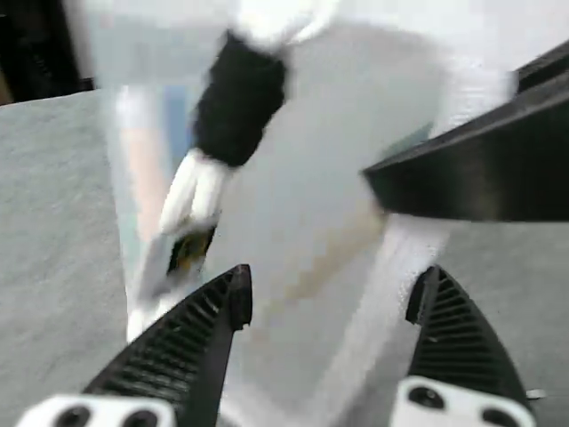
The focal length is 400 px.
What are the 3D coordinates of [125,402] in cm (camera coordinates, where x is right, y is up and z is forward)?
(-2.6, -3.4, 7.2)

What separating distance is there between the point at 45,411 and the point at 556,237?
404 mm

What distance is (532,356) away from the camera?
0.904 feet

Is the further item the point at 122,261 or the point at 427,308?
the point at 122,261

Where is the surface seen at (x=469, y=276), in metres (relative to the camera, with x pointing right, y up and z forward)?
(0.151, -0.052, 0.314)

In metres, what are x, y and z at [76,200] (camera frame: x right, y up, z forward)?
(-0.153, 0.007, 0.312)

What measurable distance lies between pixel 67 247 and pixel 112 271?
0.039 metres

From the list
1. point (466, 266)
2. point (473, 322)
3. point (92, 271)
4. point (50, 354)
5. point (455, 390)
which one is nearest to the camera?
point (455, 390)

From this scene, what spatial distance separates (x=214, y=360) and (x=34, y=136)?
1.097 ft

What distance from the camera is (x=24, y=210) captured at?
29.9 cm

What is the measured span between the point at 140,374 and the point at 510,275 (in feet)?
1.049

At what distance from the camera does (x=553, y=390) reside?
0.855 feet

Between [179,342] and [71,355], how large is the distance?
182 millimetres

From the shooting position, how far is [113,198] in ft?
1.042

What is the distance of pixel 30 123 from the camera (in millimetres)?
362

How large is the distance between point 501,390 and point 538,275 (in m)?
0.300

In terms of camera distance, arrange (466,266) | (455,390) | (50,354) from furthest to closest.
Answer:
(466,266)
(50,354)
(455,390)

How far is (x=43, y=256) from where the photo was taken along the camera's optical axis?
27.6cm

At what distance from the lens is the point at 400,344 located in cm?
26.8

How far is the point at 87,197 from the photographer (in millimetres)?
316

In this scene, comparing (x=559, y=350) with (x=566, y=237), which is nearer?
(x=559, y=350)

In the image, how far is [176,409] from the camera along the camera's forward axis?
0.074 metres
